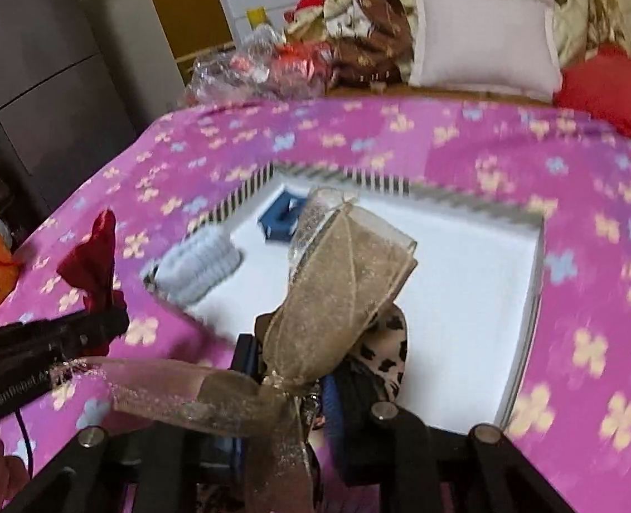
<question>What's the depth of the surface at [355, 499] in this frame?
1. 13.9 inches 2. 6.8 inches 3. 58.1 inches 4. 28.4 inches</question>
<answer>2</answer>
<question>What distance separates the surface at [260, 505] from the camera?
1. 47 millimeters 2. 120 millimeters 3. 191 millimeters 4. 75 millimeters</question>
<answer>4</answer>
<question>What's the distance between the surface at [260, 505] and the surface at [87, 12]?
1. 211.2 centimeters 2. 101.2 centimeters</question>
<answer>1</answer>
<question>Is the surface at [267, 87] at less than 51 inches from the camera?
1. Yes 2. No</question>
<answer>1</answer>
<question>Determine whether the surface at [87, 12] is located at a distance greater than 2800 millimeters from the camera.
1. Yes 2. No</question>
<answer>2</answer>
